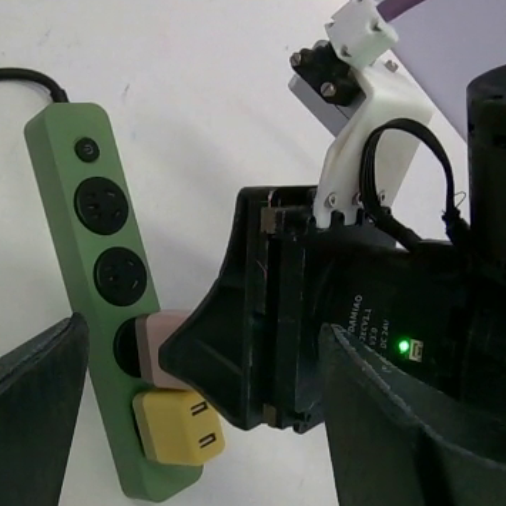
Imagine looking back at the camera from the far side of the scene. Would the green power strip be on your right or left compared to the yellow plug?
right
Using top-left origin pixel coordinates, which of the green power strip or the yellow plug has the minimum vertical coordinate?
the green power strip
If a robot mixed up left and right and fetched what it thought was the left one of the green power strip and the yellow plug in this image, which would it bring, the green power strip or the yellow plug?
the yellow plug
